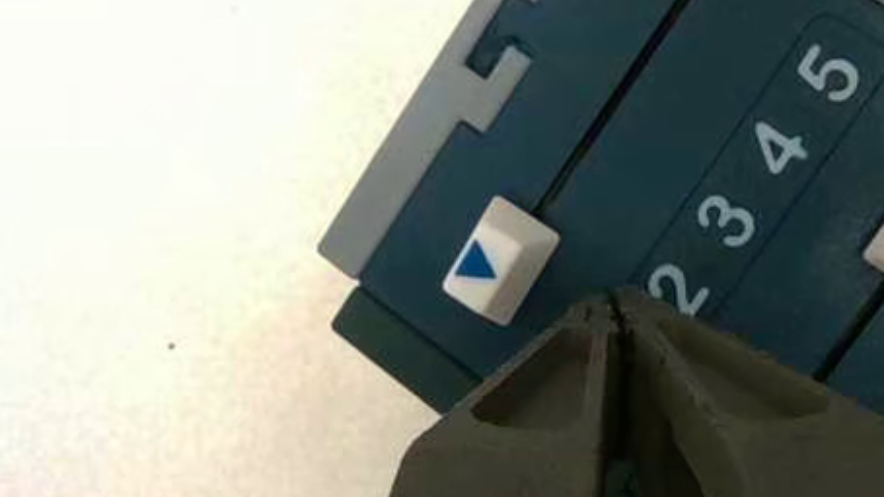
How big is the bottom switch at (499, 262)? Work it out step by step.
Actual span ≈ 1.9 cm
Edge pixels: (471, 309), (529, 215)
Span in pixels = √((529 − 471)² + (309 − 215)²) = 110 px
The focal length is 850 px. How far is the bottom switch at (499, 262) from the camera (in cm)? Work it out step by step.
Depth = focal length × actual span ÷ span in pixels = 850 × 1.9 ÷ 110 = 14.7 cm
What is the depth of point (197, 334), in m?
0.258
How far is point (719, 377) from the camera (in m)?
0.100
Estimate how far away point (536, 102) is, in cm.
15.5
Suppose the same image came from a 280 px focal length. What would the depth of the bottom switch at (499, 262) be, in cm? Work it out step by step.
Depth = focal length × actual span ÷ span in pixels = 280 × 1.9 ÷ 110 = 4.8 cm
